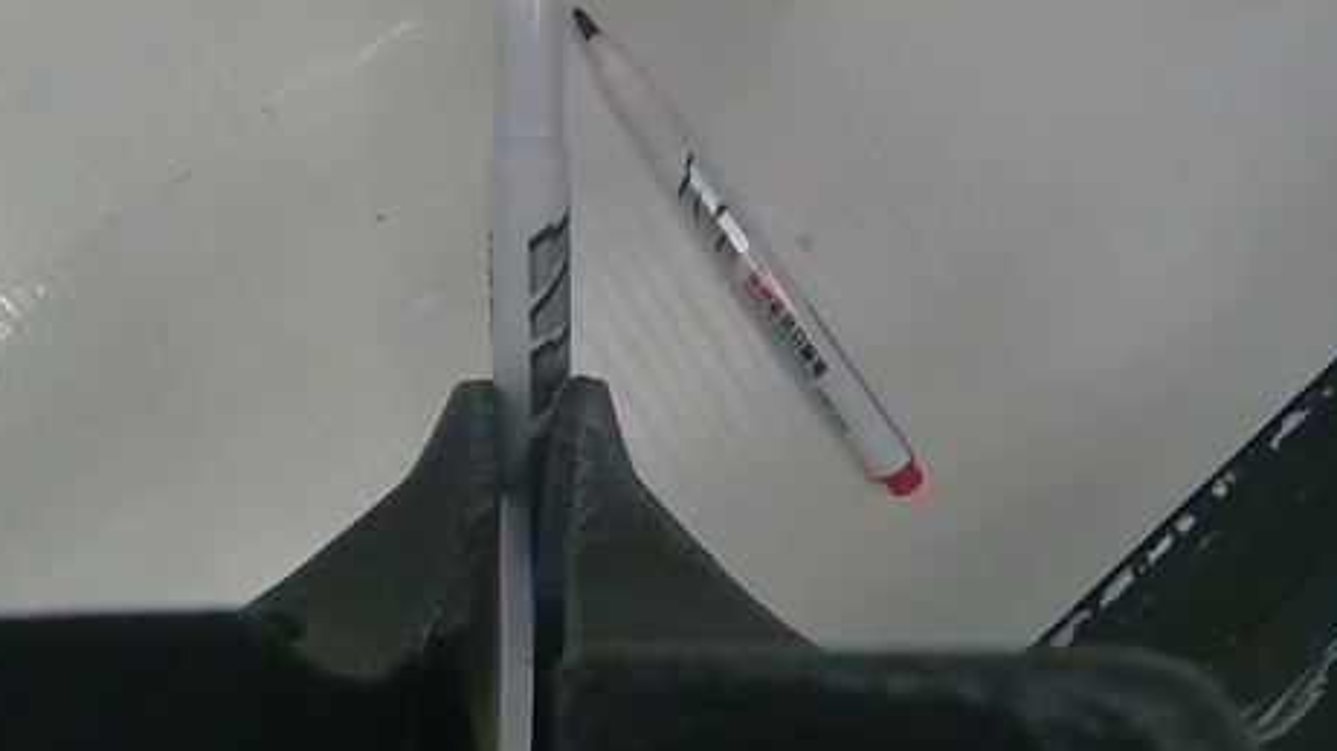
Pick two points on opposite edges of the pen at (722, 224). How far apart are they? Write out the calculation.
Actual size: about 13.3 cm
Opposite edges: (575, 17), (910, 490)
Size in pixels = sqrt((910 - 575)^2 + (490 - 17)^2) = 580 px
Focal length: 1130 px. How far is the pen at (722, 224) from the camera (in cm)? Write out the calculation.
Distance = focal length * actual size / size in pixels = 1130 * 13.3 / 580 = 25.9 cm
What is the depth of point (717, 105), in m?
0.249
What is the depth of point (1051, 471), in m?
0.285
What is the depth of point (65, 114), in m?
0.208
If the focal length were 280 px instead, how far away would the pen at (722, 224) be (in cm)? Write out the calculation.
Distance = focal length * actual size / size in pixels = 280 * 13.3 / 580 = 6.4 cm
